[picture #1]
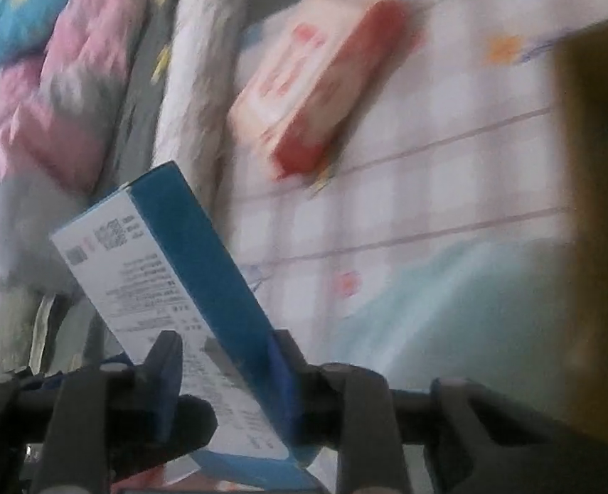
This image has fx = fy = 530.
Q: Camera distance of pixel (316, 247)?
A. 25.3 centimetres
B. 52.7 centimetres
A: B
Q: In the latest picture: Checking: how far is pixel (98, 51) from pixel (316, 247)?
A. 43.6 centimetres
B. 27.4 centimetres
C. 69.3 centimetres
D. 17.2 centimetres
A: C
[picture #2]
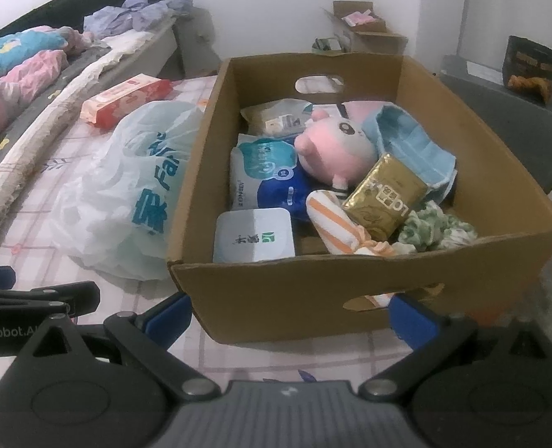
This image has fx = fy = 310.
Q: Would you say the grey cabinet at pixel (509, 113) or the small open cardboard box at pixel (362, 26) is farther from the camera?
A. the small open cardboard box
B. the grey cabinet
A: A
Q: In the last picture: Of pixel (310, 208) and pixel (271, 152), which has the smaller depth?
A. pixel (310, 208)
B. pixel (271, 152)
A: A
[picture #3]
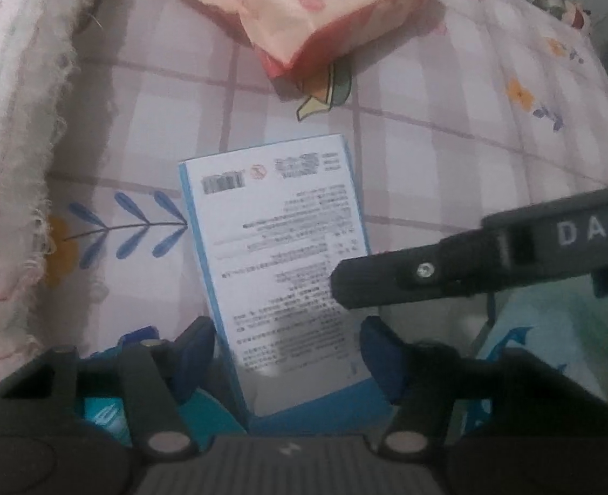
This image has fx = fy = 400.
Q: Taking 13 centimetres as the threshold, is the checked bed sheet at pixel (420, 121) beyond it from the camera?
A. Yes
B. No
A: A
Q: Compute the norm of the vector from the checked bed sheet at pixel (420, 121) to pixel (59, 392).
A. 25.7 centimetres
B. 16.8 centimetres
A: A
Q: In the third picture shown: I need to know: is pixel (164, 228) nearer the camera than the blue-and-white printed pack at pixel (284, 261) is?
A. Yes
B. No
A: B
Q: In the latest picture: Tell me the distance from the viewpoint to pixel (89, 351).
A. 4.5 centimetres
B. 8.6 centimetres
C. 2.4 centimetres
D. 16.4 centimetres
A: D
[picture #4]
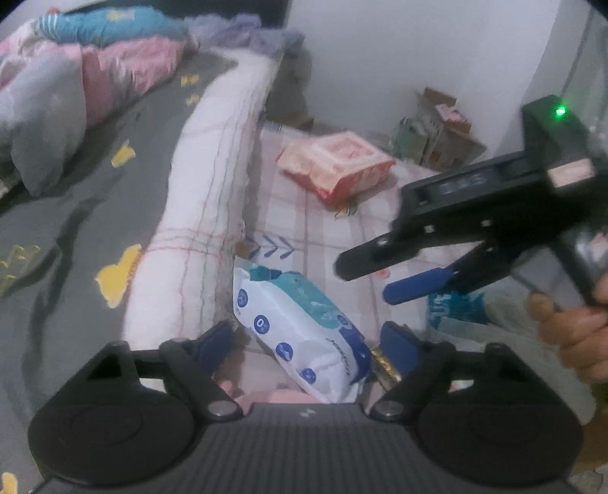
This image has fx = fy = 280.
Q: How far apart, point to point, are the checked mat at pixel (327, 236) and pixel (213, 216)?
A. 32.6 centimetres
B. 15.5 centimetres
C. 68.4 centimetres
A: B
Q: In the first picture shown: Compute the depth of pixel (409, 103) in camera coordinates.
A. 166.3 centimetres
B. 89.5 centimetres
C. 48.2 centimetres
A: C
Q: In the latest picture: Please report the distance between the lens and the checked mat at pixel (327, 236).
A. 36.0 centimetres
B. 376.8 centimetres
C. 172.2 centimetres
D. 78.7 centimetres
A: A
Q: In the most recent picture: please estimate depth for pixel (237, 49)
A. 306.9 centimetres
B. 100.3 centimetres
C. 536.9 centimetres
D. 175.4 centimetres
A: B
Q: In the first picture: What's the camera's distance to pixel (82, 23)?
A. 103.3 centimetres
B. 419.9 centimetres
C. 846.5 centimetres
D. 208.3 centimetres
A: A
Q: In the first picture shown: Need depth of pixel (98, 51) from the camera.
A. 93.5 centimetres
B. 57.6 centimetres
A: A
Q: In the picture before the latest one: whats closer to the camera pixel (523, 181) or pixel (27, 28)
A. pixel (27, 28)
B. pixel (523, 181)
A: A
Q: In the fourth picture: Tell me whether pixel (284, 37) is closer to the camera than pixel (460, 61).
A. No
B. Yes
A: B
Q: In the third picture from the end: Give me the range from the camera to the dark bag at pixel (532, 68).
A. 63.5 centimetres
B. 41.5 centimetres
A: A
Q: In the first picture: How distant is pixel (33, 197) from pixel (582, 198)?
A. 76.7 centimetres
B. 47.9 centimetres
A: A
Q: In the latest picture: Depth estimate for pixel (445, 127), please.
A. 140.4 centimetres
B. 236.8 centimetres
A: A
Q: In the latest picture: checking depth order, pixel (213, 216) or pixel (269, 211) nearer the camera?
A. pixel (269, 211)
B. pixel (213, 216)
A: B
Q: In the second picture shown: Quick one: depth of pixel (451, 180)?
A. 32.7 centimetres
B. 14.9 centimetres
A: A
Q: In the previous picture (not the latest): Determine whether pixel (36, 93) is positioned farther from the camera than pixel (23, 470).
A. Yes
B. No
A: A
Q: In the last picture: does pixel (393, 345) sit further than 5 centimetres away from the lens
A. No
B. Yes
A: B
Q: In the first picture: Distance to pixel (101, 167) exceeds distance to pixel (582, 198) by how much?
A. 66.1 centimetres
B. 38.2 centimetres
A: A
